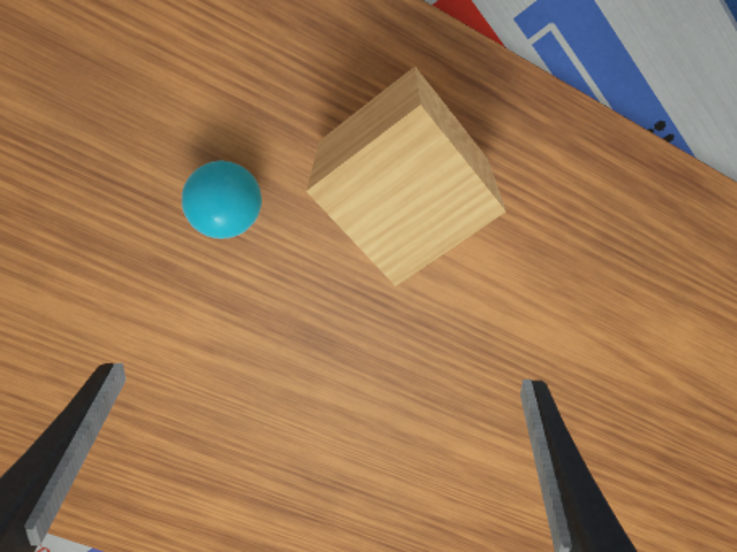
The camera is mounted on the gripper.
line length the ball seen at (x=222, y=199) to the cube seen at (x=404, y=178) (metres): 0.065
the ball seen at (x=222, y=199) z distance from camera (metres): 0.229
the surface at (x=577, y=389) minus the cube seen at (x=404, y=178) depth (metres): 0.099
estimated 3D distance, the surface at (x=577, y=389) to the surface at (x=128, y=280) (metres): 0.196
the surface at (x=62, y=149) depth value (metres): 0.248
